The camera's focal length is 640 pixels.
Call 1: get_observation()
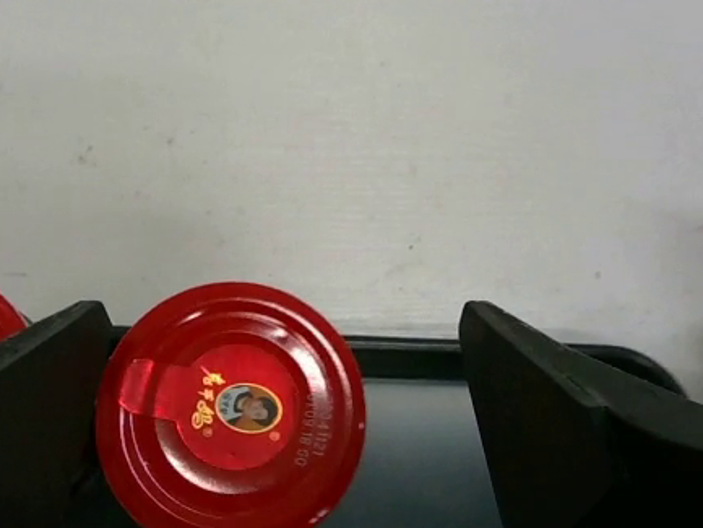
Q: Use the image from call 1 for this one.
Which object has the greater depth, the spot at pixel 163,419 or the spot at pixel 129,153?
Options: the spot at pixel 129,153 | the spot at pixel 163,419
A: the spot at pixel 129,153
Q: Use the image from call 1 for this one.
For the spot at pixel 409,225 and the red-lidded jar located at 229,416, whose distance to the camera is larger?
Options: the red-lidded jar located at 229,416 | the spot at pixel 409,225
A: the spot at pixel 409,225
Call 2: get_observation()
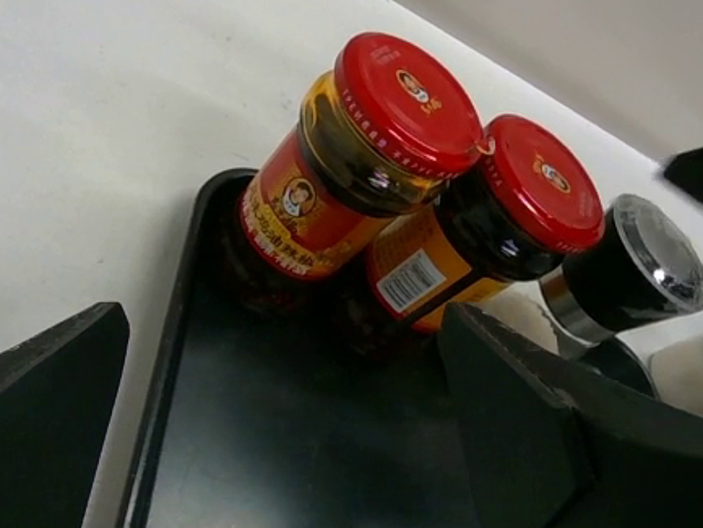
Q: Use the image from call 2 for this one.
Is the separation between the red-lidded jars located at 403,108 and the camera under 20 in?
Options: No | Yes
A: Yes
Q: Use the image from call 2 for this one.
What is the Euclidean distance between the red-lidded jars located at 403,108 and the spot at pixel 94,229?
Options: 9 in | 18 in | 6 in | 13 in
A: 6 in
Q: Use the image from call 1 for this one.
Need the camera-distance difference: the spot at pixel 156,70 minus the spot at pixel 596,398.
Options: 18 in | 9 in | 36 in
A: 9 in
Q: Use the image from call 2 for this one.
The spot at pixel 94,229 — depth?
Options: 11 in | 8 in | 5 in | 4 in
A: 11 in
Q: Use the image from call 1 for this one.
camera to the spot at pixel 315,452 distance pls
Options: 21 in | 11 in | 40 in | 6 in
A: 6 in
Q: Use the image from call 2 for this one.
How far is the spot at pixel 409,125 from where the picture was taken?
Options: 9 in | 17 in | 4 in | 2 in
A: 9 in
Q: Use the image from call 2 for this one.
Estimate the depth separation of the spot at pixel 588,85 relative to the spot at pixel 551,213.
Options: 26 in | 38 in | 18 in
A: 18 in
